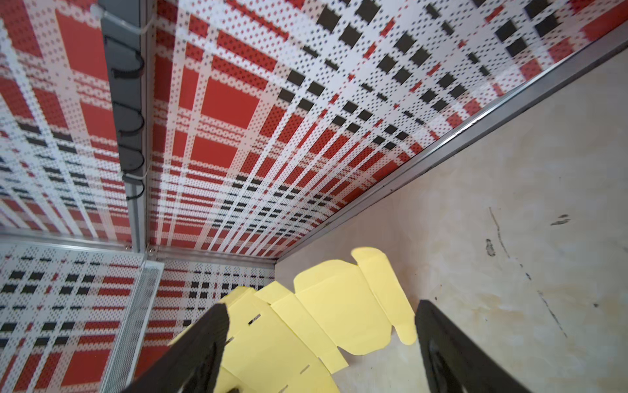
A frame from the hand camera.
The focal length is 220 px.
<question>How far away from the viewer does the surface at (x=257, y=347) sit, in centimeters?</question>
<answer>33.0 centimeters</answer>
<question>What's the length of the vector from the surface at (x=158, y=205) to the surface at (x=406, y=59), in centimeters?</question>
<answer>60.1 centimeters</answer>
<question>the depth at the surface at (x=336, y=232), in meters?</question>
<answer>0.592 meters</answer>
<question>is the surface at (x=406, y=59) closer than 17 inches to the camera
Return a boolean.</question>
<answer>true</answer>
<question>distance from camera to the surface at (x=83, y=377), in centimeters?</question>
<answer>55.3 centimeters</answer>
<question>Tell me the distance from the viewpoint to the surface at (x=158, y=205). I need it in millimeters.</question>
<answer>539 millimeters</answer>
